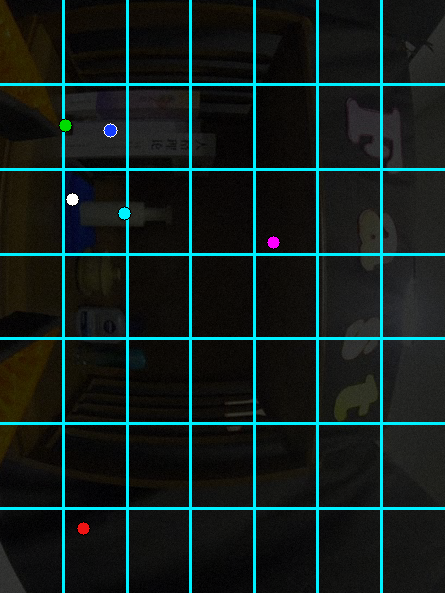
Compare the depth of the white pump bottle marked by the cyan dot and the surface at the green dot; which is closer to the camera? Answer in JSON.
{"estimate": "surface at the green dot"}
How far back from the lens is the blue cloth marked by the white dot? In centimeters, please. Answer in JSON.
{"estimate_cm": 47.6}
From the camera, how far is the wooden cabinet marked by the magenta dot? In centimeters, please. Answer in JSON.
{"estimate_cm": 52.9}
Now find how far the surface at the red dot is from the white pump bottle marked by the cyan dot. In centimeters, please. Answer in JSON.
{"estimate_cm": 92.2}
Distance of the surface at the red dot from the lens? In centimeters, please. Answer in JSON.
{"estimate_cm": 81.3}
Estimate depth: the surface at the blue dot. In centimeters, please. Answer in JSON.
{"estimate_cm": 46.9}
